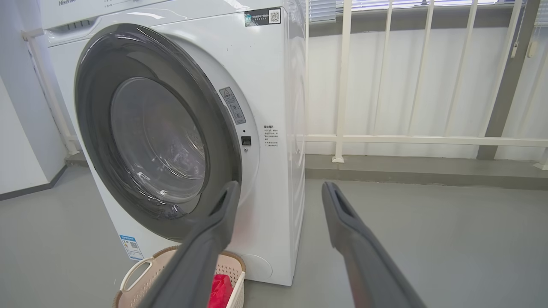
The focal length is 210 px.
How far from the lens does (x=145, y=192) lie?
0.577 m

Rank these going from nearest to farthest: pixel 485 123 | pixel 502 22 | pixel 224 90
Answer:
pixel 224 90 → pixel 502 22 → pixel 485 123

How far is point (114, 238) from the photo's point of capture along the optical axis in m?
0.923

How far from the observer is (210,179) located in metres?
0.472

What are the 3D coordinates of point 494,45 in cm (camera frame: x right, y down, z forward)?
(120.6, -68.3, 107.2)

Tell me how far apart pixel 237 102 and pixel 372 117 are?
1148mm

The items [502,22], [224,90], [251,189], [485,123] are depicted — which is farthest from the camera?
[485,123]

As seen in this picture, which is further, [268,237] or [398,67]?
[398,67]

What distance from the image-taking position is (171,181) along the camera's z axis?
61.1 centimetres

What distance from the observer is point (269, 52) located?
1.283 feet

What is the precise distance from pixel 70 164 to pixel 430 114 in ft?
9.124

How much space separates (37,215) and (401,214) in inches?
76.22

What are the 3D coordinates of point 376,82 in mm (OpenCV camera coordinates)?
(620, -535, 1262)

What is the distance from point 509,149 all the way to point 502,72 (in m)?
0.515

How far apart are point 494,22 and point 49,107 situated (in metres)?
3.043

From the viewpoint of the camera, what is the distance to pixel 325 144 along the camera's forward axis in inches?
57.02

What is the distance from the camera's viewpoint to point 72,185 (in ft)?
4.847

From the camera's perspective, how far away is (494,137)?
47.34 inches

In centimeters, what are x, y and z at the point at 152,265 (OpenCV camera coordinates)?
(-35.1, 27.3, 60.4)

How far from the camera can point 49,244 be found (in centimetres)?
91.1

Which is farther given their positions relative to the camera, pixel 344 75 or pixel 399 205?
pixel 344 75

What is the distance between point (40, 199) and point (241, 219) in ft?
5.406

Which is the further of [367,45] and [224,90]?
[367,45]
